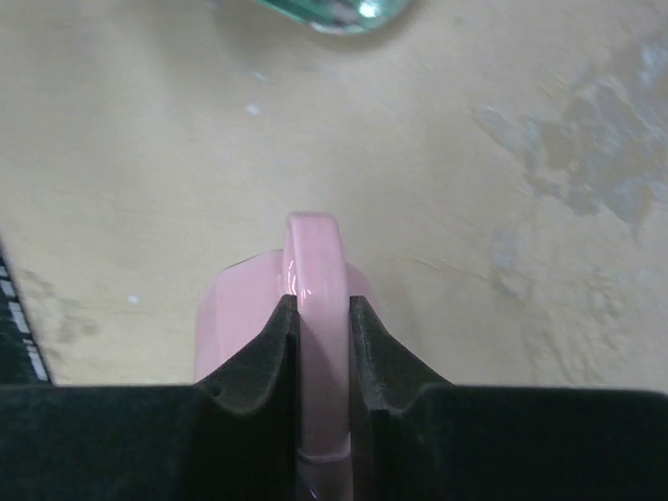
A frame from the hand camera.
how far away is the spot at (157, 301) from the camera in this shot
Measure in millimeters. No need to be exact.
332 mm.
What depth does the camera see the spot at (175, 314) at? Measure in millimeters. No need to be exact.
331 mm.
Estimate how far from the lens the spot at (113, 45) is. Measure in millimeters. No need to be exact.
307 mm.
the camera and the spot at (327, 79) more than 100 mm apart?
Yes.
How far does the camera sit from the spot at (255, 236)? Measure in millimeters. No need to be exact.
310 mm.
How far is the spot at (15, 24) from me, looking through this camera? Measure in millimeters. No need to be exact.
318 mm.
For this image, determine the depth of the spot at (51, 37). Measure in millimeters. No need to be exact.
314 mm.
